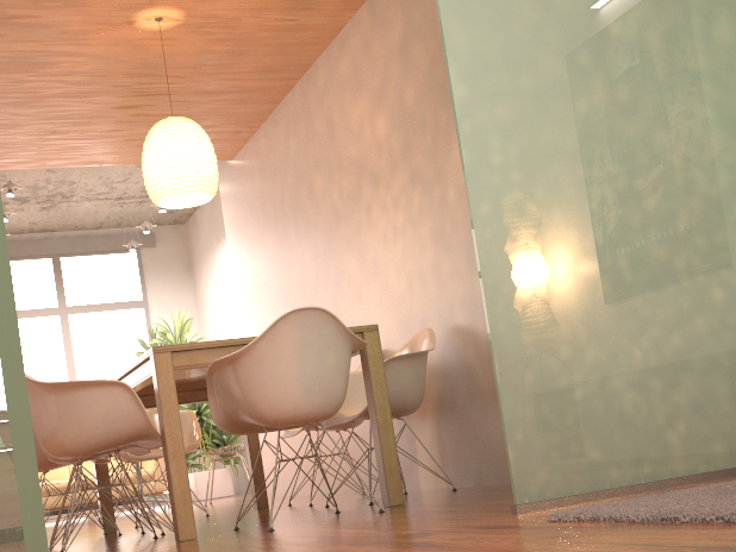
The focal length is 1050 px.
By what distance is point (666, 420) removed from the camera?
3.44 m

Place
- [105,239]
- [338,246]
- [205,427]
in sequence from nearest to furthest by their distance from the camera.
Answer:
[338,246] < [205,427] < [105,239]

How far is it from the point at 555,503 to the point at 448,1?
1.60m

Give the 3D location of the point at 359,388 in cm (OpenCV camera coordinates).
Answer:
(-5, 61, 566)

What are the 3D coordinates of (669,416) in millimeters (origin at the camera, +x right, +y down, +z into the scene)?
(976, 460, 3444)

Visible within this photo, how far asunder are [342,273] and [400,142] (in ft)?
3.88

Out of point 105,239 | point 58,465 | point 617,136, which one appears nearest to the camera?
point 617,136

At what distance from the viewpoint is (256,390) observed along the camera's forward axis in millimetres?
4205

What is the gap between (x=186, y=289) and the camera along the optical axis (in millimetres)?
12970

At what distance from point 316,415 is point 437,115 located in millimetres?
1966

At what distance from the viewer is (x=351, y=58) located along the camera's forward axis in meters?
6.47

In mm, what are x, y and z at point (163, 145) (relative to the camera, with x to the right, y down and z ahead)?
(-1087, -688, 5661)

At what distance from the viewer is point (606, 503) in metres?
2.84

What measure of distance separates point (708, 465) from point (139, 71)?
14.7ft

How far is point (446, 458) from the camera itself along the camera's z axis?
5.70 metres

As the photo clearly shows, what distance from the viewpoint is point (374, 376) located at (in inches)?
183

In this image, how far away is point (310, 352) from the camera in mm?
4216

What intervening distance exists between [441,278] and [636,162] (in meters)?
2.12

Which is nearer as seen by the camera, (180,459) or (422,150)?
(180,459)

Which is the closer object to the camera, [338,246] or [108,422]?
[108,422]

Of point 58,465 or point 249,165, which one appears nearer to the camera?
point 58,465

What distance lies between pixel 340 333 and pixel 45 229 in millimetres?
8819

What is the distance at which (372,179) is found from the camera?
6323 mm
